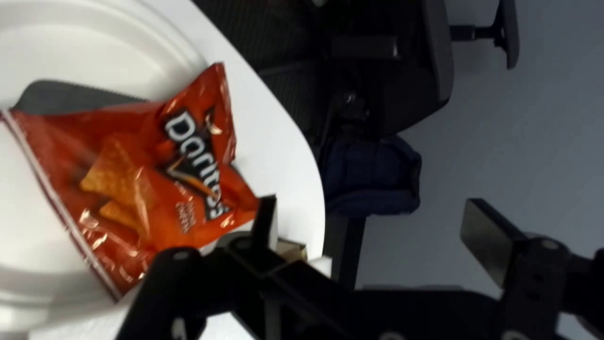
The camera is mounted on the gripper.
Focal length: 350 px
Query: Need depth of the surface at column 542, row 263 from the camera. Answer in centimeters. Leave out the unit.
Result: 9.9
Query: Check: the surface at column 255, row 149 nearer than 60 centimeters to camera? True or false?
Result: true
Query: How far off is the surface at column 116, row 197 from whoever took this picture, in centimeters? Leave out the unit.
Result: 22.2
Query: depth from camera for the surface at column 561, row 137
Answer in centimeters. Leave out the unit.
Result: 114.4
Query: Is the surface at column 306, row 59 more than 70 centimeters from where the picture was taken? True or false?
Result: true
